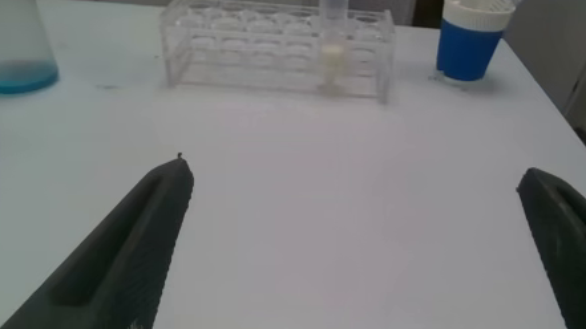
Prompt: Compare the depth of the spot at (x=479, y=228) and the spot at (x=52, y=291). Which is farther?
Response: the spot at (x=479, y=228)

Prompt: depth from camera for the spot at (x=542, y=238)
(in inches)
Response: 3.8 inches

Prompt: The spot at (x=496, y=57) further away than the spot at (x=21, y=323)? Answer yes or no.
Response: yes

